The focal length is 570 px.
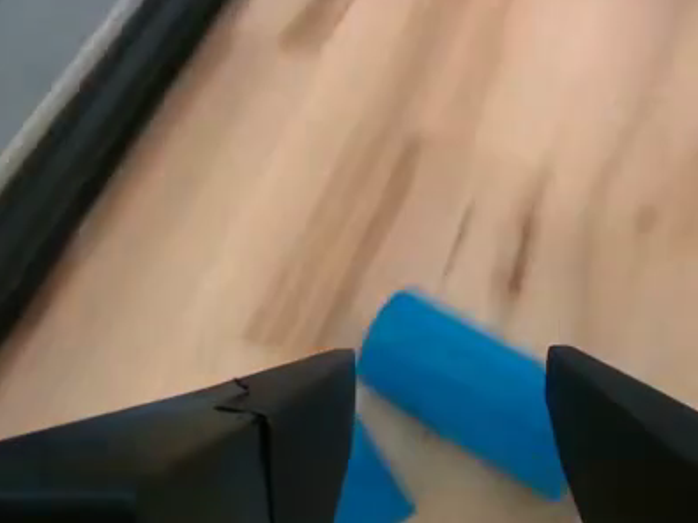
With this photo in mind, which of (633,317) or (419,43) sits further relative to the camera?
(419,43)

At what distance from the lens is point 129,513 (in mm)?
37

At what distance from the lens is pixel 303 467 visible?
0.072 m

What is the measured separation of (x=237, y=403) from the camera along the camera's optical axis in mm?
75

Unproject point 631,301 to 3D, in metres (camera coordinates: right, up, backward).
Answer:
(0.083, -0.012, -0.161)

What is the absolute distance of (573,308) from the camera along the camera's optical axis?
16.2 cm

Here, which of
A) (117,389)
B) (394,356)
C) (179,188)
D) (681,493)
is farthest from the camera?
(179,188)

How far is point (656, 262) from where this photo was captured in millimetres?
164

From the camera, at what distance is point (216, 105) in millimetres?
212

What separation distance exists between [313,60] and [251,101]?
0.092 ft

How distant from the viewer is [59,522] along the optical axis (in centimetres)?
3.7

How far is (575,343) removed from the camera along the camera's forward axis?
158 mm

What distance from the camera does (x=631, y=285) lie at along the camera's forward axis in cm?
16.2

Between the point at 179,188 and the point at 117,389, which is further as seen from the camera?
the point at 179,188

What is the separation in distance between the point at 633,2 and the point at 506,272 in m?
0.123

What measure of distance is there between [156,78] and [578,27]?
0.156 meters

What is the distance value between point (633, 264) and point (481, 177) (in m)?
0.054

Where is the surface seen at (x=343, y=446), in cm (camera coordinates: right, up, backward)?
(-0.1, -3.0, -9.3)

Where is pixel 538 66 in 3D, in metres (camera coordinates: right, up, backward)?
(0.068, 0.070, -0.201)

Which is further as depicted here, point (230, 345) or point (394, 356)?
point (230, 345)

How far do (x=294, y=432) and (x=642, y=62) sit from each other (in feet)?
0.622

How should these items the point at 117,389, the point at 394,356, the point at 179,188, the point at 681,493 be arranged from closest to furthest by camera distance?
the point at 681,493 → the point at 394,356 → the point at 117,389 → the point at 179,188

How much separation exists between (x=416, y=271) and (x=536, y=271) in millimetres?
36
